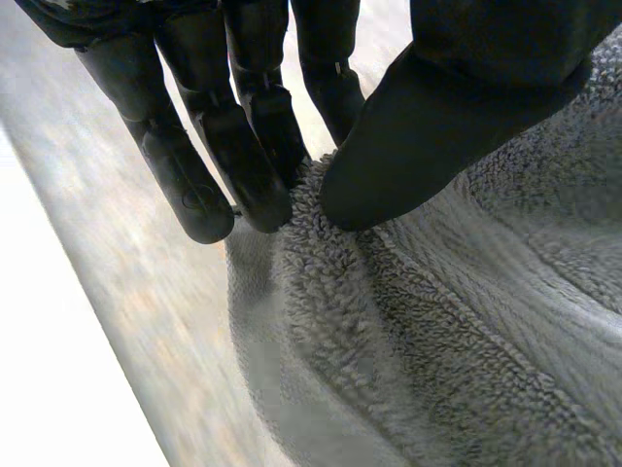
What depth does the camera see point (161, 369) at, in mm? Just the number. 558
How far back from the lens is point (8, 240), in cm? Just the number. 61.1
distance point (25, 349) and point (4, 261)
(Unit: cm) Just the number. 15.1
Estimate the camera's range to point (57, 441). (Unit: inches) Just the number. 19.7
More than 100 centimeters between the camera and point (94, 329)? Nope
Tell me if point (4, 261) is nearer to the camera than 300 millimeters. Nope
